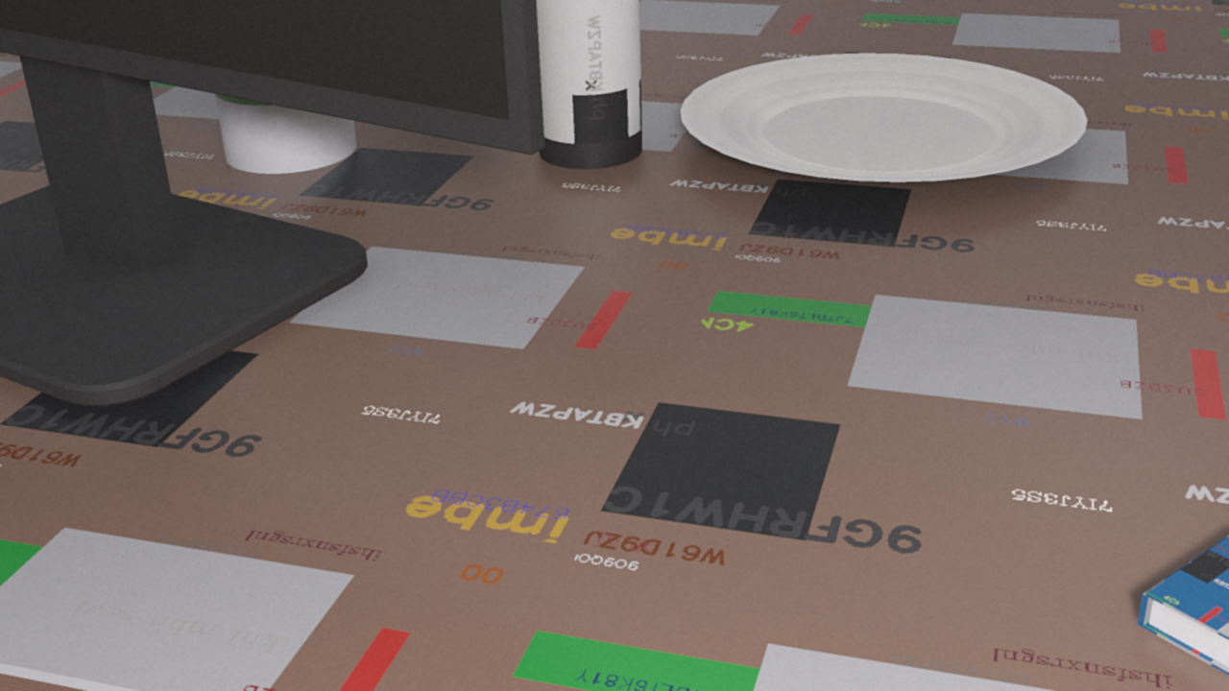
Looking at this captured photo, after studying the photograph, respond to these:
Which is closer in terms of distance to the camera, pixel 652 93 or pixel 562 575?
pixel 562 575

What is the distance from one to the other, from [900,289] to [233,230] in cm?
32.5

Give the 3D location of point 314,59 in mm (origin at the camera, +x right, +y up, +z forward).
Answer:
(-112, 107, 528)

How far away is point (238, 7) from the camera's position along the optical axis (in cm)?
53.8

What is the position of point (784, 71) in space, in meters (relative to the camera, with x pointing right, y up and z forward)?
(0.108, 0.173, 0.892)

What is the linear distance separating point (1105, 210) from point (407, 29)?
1.277 feet

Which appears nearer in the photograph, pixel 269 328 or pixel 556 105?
pixel 269 328

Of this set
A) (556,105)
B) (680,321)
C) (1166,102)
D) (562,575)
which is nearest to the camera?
(562,575)

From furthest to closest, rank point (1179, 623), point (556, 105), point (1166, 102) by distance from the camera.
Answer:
point (1166, 102)
point (556, 105)
point (1179, 623)

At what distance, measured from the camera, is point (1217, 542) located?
1.457 ft

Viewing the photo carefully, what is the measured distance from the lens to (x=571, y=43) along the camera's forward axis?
0.756 meters

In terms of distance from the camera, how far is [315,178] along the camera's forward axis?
79.0 centimetres

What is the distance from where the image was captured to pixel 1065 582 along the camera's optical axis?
17.62 inches

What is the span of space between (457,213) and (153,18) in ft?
0.684

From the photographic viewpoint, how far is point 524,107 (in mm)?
484

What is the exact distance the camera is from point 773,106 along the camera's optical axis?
857 mm

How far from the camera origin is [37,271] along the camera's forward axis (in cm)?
66.4

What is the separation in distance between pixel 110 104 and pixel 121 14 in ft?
0.192

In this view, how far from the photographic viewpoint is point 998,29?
101.4 centimetres

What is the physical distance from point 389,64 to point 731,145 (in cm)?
30.3

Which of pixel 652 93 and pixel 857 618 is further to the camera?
pixel 652 93

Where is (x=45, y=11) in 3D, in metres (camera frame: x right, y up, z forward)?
(-0.243, 0.142, 0.602)

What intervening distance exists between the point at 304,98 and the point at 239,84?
3.5 centimetres
